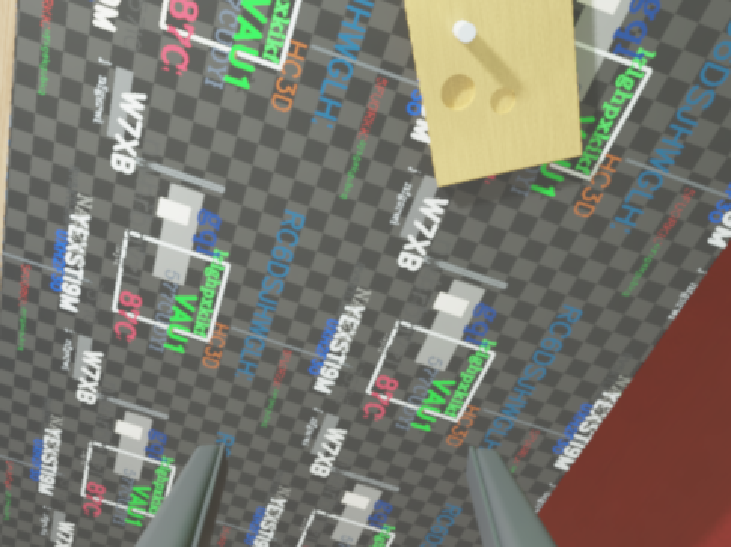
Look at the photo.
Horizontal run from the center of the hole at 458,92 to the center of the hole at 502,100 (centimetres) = 2.9
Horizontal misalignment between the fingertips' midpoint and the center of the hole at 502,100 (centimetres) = 9.5
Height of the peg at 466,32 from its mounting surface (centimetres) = 2.9
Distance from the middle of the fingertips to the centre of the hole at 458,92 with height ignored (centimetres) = 7.6
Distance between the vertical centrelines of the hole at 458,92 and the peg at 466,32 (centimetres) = 3.6
